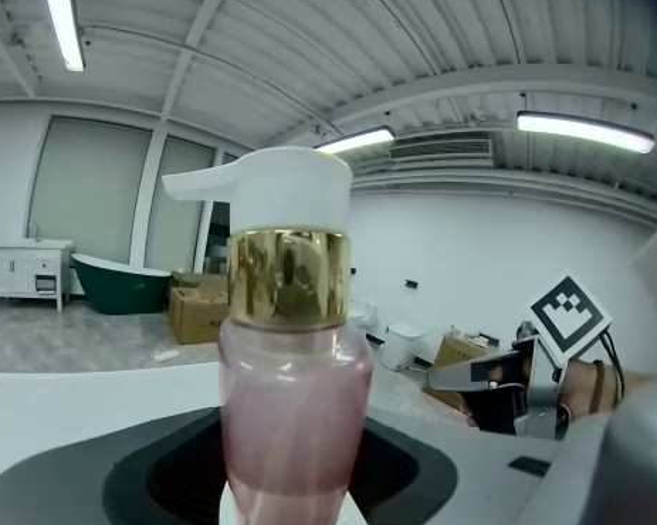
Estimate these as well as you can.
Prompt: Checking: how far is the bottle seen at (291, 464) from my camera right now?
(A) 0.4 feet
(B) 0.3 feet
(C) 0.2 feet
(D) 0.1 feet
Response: C

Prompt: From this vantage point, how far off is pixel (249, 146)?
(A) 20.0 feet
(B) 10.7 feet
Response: B

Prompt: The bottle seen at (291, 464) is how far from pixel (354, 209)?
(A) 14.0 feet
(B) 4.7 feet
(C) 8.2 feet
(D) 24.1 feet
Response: A

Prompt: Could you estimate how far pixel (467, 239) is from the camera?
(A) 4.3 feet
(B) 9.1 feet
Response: B

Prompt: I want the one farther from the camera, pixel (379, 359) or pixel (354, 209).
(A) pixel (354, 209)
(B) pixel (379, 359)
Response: A

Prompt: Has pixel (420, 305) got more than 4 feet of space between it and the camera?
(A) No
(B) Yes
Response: B

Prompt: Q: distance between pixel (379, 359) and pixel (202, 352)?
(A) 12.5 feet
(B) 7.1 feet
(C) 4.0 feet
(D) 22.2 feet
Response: B

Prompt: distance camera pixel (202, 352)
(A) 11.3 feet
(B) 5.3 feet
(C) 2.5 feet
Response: B

